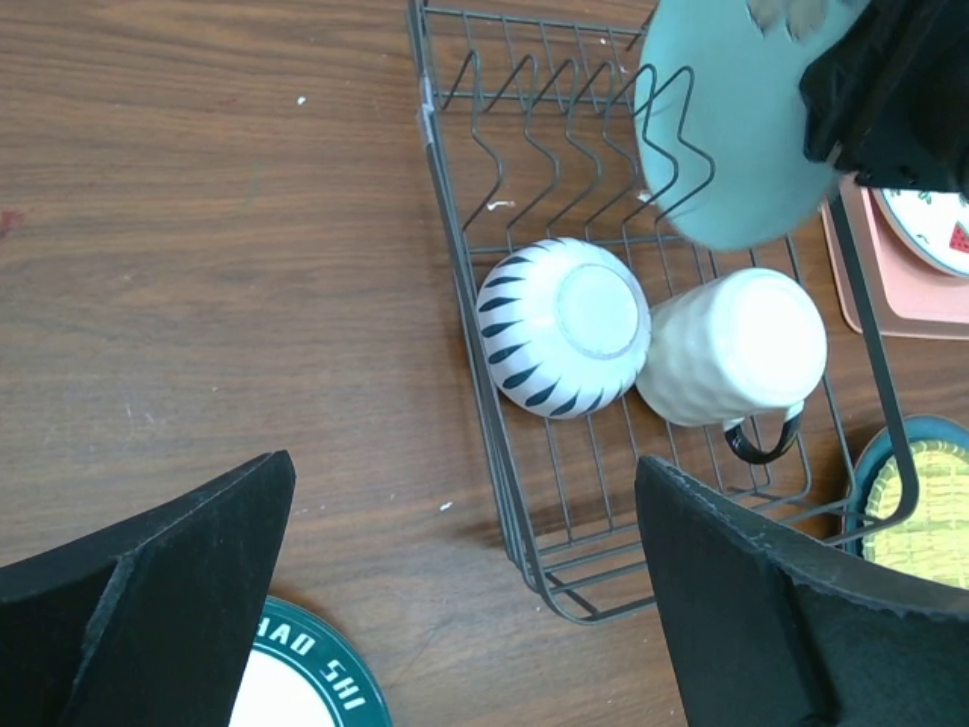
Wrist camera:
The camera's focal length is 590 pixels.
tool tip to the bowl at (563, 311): 19.2 centimetres
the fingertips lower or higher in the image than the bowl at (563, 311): lower
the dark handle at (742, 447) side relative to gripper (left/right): right
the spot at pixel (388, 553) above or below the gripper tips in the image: below
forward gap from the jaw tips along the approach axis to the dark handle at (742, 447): 13.9 centimetres
